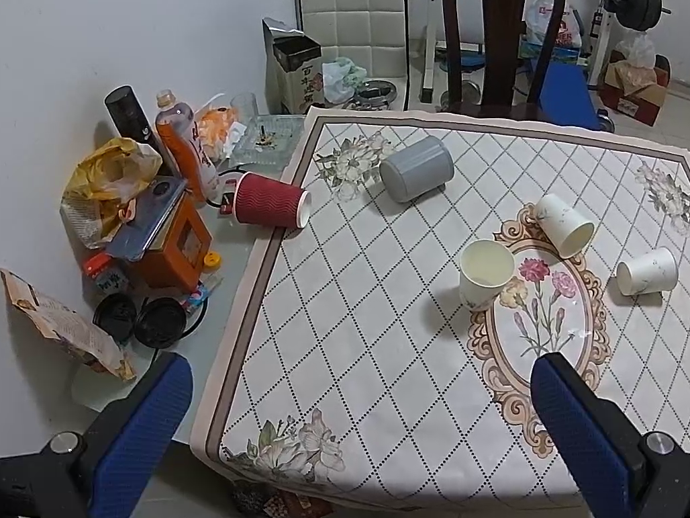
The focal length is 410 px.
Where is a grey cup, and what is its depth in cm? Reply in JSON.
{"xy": [417, 177], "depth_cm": 65.4}
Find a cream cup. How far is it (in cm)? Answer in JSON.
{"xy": [484, 274], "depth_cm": 50.8}
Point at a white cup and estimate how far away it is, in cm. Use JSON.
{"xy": [564, 216], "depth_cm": 58.1}
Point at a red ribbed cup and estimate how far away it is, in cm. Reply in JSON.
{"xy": [270, 200], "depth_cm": 64.0}
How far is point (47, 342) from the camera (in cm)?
50.1
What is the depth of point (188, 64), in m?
0.823
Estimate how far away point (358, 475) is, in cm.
43.9
